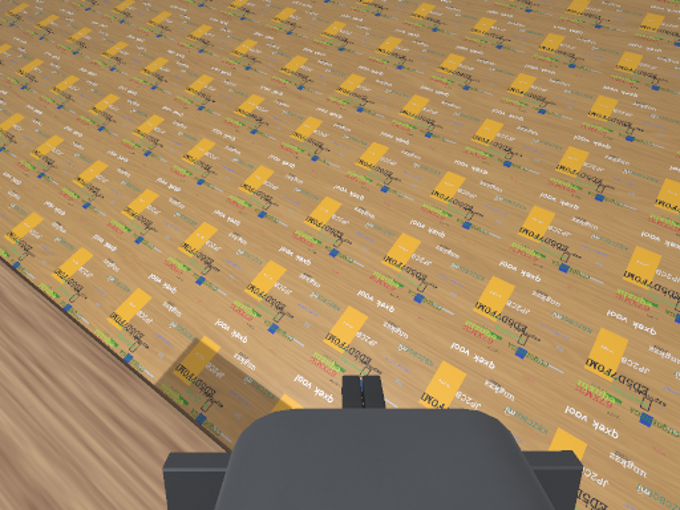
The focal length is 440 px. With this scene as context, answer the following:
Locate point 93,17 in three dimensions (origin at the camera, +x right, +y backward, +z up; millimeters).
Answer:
(-1071, -1922, 1030)

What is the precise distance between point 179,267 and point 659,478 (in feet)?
3.63

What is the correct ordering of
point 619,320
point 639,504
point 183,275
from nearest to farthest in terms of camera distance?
point 639,504 < point 619,320 < point 183,275

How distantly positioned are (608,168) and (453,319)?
2.031 ft

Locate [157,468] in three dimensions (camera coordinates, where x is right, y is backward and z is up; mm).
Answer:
(-74, -179, -86)

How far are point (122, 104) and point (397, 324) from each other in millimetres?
1262

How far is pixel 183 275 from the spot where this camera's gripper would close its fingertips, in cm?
106.4

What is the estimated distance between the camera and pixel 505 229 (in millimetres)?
1103

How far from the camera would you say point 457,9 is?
1650 millimetres

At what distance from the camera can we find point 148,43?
5.778 ft

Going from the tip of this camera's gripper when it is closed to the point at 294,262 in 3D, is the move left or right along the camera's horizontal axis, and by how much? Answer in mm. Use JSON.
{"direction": "left", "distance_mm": 123}

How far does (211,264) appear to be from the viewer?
114.1 cm

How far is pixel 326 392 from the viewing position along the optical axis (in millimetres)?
931

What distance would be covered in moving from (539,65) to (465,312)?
0.93 m

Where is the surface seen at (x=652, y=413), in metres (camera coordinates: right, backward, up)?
(0.595, -0.841, -0.302)

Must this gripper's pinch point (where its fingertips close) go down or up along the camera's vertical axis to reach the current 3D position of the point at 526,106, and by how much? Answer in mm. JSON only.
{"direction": "up", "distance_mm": 489}

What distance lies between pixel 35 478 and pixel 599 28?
1.86m

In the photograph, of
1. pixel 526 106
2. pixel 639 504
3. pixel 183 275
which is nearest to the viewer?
pixel 639 504

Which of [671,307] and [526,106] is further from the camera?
[526,106]

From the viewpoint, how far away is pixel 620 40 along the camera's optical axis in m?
1.45

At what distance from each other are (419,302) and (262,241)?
438 millimetres

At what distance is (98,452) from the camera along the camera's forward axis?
0.18 metres

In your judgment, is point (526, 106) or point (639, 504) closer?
point (639, 504)

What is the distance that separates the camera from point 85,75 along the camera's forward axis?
168.6 cm

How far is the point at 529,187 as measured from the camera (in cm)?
116.4

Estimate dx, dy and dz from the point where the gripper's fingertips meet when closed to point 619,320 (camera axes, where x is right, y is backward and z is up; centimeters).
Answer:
(59.0, -79.6, -9.7)

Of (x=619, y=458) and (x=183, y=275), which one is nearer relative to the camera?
(x=619, y=458)
